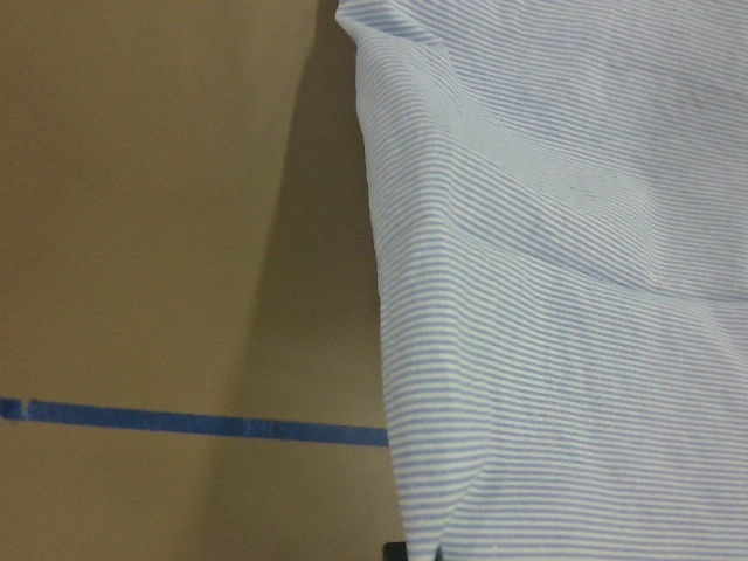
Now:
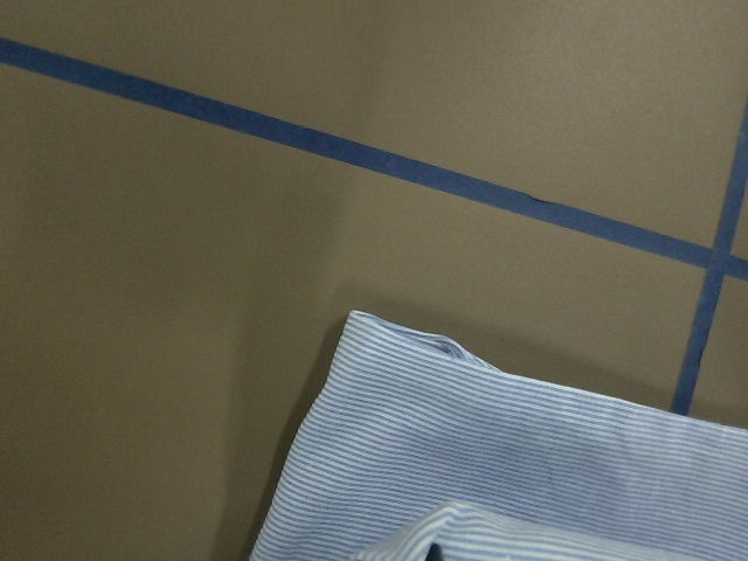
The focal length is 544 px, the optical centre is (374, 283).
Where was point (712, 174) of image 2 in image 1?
out of view
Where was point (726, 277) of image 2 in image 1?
out of view
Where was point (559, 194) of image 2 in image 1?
out of view
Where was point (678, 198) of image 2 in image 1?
out of view
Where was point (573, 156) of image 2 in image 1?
out of view
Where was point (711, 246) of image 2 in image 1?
out of view
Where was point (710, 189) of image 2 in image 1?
out of view
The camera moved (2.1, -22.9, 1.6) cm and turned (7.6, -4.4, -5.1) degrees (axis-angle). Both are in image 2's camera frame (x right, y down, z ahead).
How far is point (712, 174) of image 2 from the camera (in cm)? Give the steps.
Same point in image 1: out of view, so can't triangulate
Depth by eye: about 26.0 cm
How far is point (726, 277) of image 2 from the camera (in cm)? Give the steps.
Same point in image 1: out of view, so can't triangulate
Depth by eye: about 26.3 cm
